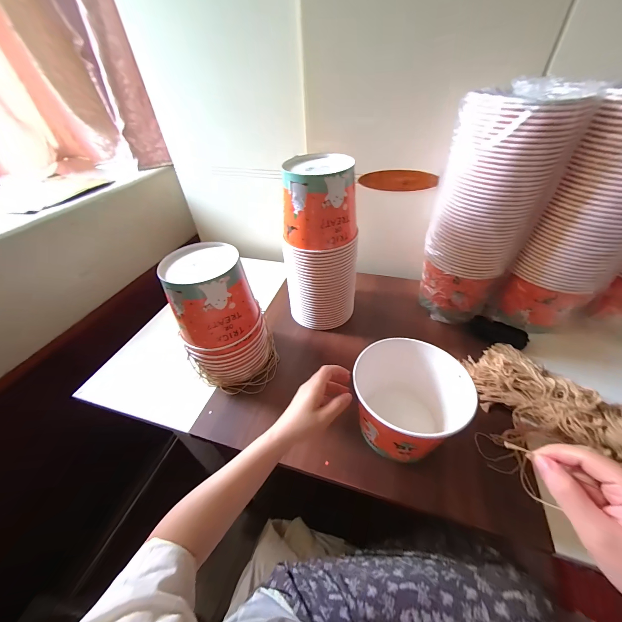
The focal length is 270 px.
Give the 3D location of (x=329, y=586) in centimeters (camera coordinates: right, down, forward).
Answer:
(2.8, 42.3, 41.1)

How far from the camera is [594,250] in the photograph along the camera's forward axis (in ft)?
1.478

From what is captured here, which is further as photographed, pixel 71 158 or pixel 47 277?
pixel 71 158

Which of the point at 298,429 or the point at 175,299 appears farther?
the point at 175,299

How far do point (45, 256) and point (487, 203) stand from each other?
0.944 m

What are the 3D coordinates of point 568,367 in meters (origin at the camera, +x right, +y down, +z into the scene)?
(0.658, 0.144, 0.684)

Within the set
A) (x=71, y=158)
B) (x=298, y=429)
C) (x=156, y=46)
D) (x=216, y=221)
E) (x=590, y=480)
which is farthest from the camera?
(x=71, y=158)

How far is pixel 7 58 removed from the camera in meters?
1.122

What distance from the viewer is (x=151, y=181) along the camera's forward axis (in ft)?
3.105

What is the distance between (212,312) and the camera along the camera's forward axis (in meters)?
0.439

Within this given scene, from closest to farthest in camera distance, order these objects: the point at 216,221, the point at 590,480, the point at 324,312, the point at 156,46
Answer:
the point at 590,480, the point at 324,312, the point at 156,46, the point at 216,221

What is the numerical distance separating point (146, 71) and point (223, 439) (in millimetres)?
1009

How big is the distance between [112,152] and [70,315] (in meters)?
0.646

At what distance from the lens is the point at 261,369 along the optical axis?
0.564 metres

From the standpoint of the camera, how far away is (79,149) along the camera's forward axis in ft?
4.522

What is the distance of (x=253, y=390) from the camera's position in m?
0.537

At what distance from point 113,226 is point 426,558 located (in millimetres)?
1119

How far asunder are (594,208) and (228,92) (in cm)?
112.9

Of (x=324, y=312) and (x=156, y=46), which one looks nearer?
(x=324, y=312)

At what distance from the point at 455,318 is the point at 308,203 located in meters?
0.434

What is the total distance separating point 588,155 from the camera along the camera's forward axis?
0.410 metres

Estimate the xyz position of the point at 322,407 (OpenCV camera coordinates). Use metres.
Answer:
(0.015, 0.131, 0.364)

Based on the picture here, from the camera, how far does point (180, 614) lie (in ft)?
0.753
